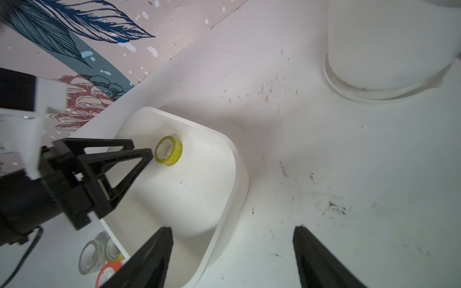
[request] In this wrist-cam shot, is the tape roll @ (165, 159) right of the fingers? Reply YES or NO.
[reply] NO
[request] What's the camera's distance to the tape roll @ (165, 159)?
[reply] 11.0 inches
